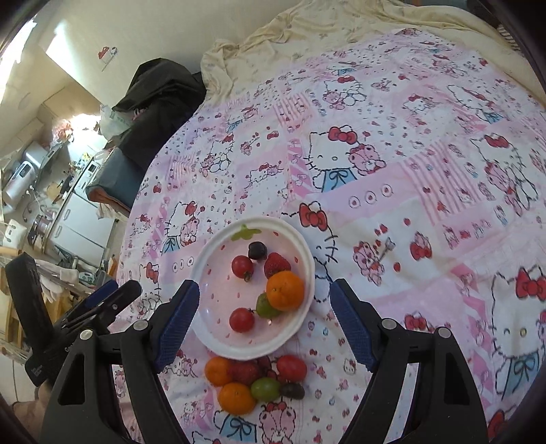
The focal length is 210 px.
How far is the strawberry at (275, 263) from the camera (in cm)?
25.4
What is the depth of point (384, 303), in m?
0.18
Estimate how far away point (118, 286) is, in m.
0.23
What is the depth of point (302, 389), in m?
0.17
